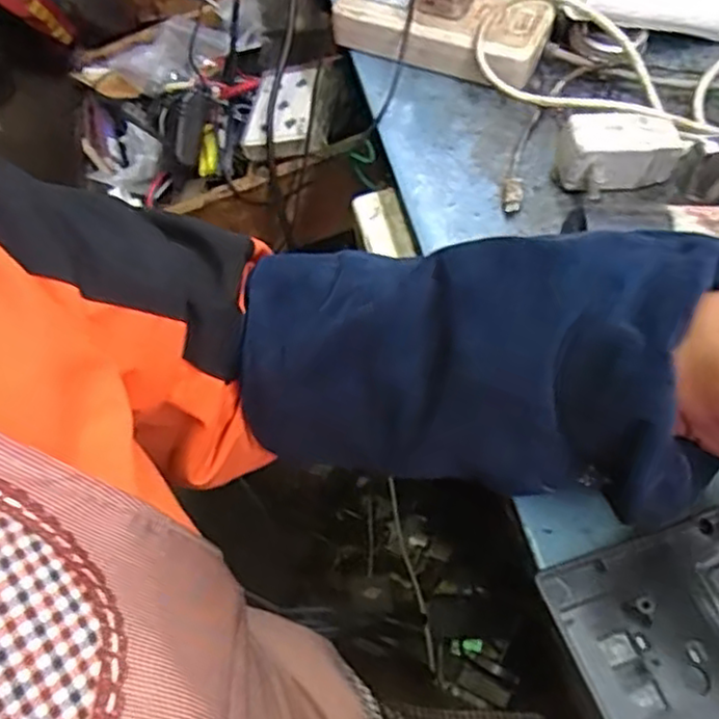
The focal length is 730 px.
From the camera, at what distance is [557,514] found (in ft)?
1.135

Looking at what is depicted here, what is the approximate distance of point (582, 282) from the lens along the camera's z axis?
0.279 meters

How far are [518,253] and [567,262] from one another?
2.3 centimetres

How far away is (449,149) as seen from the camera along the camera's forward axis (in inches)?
19.19

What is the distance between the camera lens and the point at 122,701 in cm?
22.0

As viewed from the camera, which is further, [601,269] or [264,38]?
[264,38]

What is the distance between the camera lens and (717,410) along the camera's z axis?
254mm

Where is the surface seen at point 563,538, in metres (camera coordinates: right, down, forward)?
(0.094, 0.083, 0.342)

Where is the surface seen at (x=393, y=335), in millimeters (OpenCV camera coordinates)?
(15, -11, 323)

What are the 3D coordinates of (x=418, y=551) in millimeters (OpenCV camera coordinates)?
(88, 287, 1100)

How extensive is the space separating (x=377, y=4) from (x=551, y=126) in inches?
6.05

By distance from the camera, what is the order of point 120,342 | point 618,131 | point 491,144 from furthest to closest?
1. point 491,144
2. point 618,131
3. point 120,342

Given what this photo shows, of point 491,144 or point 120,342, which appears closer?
point 120,342

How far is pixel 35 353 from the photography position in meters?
0.263

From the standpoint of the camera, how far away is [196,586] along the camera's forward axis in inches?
11.11

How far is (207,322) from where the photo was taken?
346 millimetres

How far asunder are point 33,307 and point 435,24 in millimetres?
367

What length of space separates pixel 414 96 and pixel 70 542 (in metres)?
0.399

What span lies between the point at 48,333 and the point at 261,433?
0.147 metres

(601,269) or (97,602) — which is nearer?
(97,602)

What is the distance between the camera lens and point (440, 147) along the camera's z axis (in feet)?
1.605

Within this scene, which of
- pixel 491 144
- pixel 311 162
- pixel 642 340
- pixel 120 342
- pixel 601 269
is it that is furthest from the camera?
pixel 311 162

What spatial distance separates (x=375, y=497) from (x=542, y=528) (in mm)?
824
